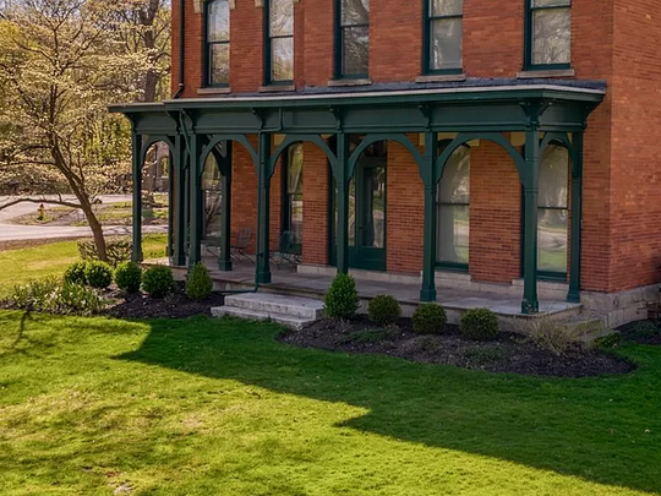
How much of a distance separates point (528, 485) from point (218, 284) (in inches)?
451

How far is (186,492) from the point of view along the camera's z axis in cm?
819

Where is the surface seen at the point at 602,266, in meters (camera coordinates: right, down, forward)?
(4.66, 0.30, 14.74)

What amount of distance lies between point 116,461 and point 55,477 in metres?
0.62

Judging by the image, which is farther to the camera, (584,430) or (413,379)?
(413,379)

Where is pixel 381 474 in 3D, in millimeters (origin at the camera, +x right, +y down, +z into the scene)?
(499, 2126, 8461)

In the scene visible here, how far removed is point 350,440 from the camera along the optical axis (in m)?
9.52

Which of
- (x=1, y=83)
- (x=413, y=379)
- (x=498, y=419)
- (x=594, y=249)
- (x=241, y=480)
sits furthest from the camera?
(x=1, y=83)

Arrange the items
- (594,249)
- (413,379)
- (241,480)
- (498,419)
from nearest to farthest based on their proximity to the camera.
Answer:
1. (241,480)
2. (498,419)
3. (413,379)
4. (594,249)

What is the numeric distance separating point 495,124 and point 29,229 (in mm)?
27898

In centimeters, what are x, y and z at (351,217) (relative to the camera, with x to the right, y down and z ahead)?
(48, -67, 1829)

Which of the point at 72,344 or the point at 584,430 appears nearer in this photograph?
the point at 584,430

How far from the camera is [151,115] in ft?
64.8

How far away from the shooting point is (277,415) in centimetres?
1051

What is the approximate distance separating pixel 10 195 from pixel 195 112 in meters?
7.90

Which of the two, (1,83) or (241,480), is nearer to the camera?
(241,480)

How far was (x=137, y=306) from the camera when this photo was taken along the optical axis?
17.7 metres

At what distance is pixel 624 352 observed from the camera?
1341cm

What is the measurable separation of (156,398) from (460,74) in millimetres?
8518

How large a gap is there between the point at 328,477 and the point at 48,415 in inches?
162

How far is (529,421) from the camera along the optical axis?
10.1 m

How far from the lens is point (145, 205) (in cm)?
4314

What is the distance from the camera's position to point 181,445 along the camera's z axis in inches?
377
